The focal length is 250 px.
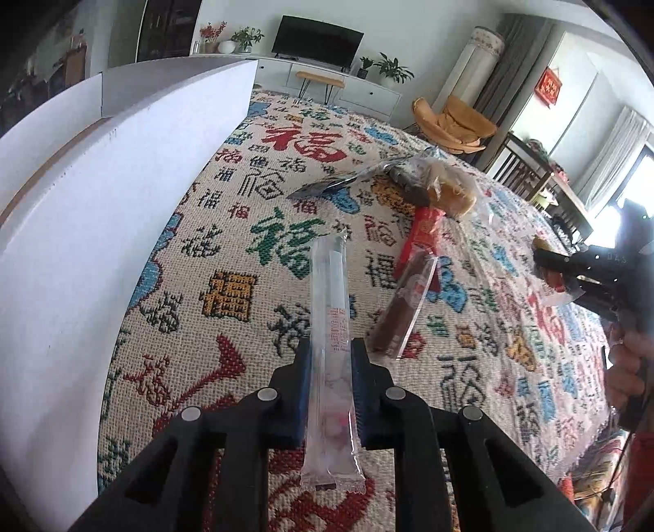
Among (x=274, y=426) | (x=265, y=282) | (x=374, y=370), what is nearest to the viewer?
(x=274, y=426)

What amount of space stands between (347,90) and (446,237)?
2624 mm

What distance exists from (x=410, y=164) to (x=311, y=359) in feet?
1.161

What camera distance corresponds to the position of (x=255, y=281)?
165 millimetres

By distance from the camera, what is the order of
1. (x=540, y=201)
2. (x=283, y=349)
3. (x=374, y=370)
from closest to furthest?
1. (x=374, y=370)
2. (x=283, y=349)
3. (x=540, y=201)

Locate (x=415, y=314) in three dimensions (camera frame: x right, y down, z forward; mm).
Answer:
(59, 23, 168)

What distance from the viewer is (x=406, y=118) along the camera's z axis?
232.0cm

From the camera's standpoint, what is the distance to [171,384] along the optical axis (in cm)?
10.9

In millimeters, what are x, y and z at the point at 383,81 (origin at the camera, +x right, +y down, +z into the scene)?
(562, -2135, 2030)

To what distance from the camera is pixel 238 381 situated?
0.125m

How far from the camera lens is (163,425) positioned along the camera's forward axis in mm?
95

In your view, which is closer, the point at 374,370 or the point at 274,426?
the point at 274,426

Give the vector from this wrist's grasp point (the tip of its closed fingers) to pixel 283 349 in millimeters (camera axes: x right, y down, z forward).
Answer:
(-28, 5, 14)

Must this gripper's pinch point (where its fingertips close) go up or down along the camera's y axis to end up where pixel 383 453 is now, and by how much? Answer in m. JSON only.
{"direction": "down", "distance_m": 0.067}

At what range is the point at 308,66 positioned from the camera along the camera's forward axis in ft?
6.012

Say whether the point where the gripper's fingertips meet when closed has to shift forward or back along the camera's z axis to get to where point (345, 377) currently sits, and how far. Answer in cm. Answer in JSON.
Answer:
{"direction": "back", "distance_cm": 2.4}

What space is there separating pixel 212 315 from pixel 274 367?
4.9 centimetres

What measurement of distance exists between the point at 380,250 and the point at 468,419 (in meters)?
0.178

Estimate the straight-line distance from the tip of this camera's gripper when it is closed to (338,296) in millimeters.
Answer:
27

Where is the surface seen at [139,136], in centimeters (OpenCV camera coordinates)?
(-10.8, -8.2, 9.3)

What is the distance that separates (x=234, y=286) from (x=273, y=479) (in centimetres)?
12.1

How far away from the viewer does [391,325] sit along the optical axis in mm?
160

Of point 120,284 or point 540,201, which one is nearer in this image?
point 120,284

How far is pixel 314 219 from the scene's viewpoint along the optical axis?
0.720 feet

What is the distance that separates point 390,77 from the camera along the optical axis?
1.989 metres

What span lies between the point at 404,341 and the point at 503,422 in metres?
0.128

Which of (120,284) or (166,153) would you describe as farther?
(166,153)
